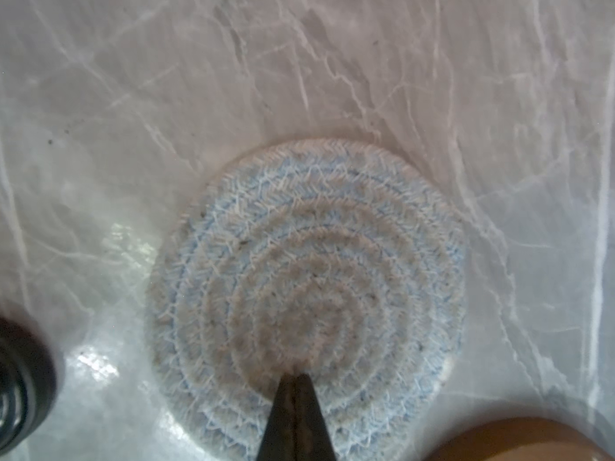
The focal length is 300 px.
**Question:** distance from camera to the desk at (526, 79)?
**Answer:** ~4.0 in.

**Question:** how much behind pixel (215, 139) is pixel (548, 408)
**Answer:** ~1.3 in.

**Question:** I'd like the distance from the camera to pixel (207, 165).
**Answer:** ~3.5 in.

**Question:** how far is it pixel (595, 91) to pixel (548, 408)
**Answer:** ~4.4 in.

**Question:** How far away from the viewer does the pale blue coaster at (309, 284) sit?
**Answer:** ~3.7 in.

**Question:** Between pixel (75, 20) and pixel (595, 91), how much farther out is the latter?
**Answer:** ~1.1 in.

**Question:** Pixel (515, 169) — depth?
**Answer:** ~4.2 in.

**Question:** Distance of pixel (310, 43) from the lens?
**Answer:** ~3.5 in.

